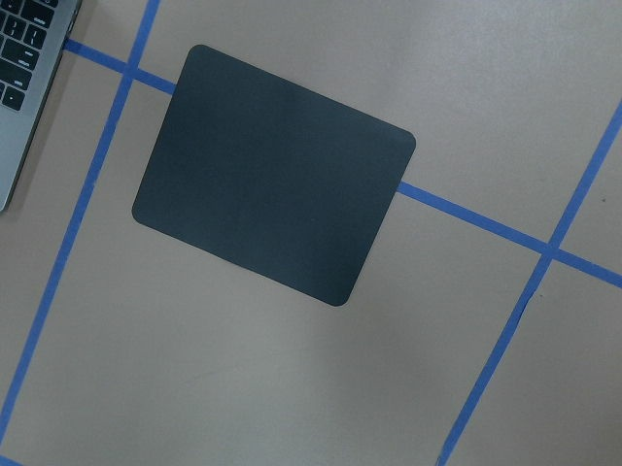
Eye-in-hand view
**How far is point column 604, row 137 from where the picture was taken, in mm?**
The depth is 370 mm.

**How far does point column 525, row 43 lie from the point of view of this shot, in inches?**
Approximately 14.3 in.

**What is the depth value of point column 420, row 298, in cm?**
I'd estimate 39.5 cm.

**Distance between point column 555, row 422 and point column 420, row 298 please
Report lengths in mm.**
168 mm

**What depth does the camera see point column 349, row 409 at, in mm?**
Its depth is about 411 mm.

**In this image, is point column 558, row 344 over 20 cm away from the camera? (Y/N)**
Y

